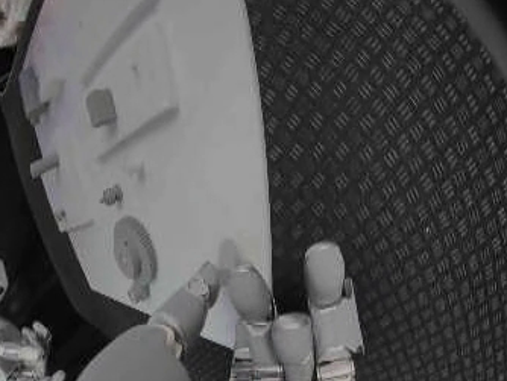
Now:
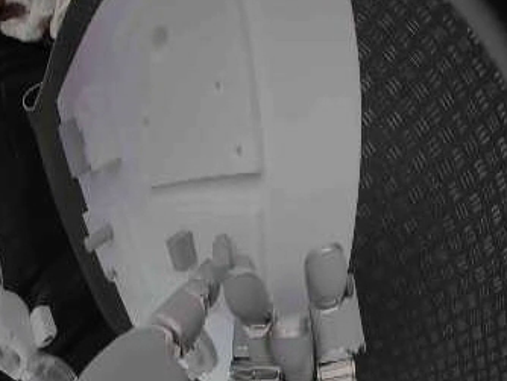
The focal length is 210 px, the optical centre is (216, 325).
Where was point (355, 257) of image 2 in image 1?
[254, 19]
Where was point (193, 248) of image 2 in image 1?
[114, 107]
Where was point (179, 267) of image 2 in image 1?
[98, 121]
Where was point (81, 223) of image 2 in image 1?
[42, 191]
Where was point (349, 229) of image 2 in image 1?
out of view
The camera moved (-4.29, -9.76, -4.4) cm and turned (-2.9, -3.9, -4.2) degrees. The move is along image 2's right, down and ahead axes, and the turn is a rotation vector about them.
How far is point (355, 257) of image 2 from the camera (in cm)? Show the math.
In image 1: (254, 19)
Lens distortion: too large to triangulate
Depth by eye ≈ 9.7 cm
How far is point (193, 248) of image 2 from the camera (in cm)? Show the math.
In image 1: (114, 107)
Lens distortion: too large to triangulate
Depth by eye ≈ 15.7 cm
